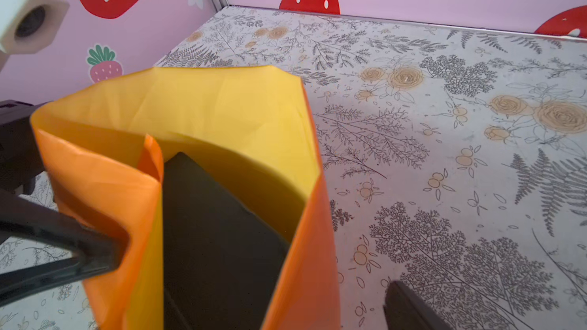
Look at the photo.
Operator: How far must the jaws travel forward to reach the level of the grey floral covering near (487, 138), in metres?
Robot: ~0.176 metres.
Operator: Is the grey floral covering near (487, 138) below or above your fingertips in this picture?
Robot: Above.
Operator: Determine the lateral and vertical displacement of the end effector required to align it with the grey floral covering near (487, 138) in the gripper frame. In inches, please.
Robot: Right by 8.2 inches and down by 0.8 inches.
